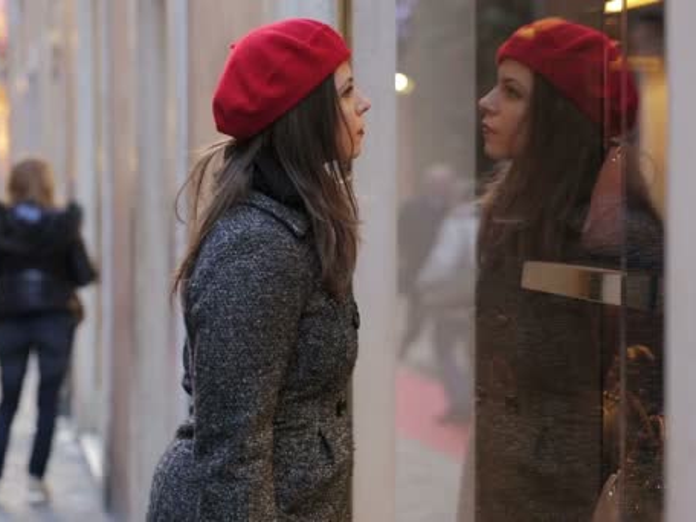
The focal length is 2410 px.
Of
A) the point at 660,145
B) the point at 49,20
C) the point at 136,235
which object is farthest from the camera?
the point at 49,20

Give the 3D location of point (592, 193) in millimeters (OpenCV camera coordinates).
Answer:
(510, -141, 5025)

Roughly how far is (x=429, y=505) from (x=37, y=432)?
7839mm

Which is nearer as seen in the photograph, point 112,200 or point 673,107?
point 673,107

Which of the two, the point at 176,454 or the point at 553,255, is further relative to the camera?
the point at 553,255

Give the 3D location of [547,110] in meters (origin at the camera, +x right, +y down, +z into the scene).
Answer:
(0.45, -0.34, 5.42)

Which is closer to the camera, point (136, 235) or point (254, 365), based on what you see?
point (254, 365)

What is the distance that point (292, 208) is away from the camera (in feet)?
13.5

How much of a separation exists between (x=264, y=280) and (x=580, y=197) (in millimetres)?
1425

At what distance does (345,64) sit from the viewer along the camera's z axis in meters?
4.32

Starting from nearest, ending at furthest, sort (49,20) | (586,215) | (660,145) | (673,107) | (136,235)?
(673,107) → (660,145) → (586,215) → (136,235) → (49,20)

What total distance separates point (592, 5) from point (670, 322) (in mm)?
1838

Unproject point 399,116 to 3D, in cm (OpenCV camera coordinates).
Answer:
(14, -41, 683)

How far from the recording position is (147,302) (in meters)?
11.9

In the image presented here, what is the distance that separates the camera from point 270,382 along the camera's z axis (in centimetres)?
386

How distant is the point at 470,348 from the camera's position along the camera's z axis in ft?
20.3

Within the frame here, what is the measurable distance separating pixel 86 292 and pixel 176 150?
974 centimetres

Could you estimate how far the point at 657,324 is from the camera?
4.09 metres

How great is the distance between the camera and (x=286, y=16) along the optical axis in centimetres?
712

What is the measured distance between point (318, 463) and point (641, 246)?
667mm

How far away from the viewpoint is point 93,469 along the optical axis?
15631 mm

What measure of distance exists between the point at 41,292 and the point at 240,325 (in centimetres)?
990

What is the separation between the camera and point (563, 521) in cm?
535
